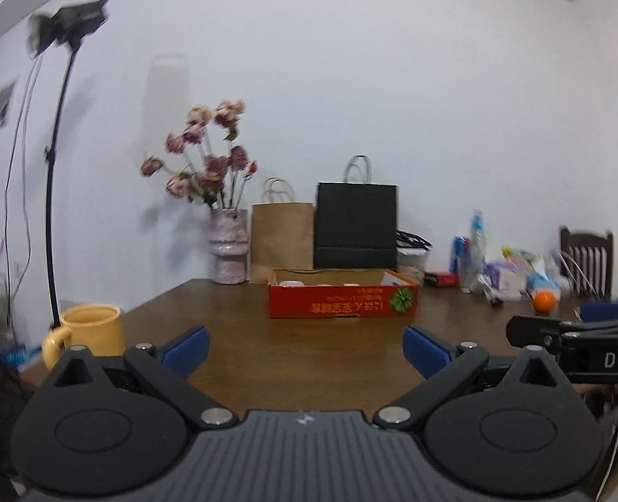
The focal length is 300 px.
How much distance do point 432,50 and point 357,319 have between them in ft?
3.518

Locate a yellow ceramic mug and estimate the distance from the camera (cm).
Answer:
[93,331], 30.1 cm

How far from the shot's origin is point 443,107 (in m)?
0.968

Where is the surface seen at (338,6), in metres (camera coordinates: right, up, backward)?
(0.120, 0.993, -0.935)

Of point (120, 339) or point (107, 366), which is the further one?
point (120, 339)

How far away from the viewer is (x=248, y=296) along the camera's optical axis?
0.792 m

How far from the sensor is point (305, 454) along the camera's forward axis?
0.048 m

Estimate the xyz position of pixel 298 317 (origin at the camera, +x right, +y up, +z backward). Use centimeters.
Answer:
(-2.2, -13.6, -61.7)

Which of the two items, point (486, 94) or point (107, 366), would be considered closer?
point (107, 366)

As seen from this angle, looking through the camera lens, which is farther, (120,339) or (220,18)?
(220,18)

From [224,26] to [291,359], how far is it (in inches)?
48.77

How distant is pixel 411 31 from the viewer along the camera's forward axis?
3.078ft

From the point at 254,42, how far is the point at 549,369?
1.262 m

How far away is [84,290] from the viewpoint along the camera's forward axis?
1069 mm

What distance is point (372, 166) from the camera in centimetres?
99.9

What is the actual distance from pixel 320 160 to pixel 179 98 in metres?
0.606

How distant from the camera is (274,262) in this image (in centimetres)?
96.5

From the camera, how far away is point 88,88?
982 mm
